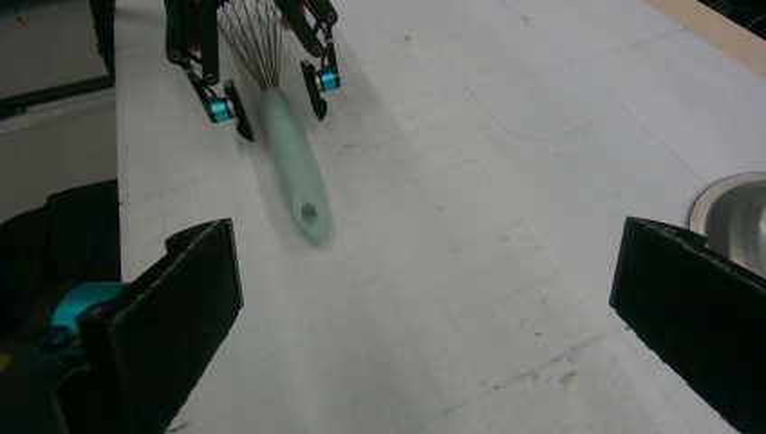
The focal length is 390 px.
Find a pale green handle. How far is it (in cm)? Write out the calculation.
Pixel: (298, 176)
Endpoints: (277, 171), (315, 159)
Size in the image = √((315 - 277)² + (171 - 159)²) = 40 px
Physical size ≈ 2.6 cm
Depth = focal length · physical size / size in the image = 390 · 2.6 / 40 = 25.4 cm
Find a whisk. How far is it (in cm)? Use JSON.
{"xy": [248, 22], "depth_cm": 38.7}
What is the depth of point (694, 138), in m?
0.287
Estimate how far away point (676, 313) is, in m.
0.076
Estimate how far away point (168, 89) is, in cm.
33.3
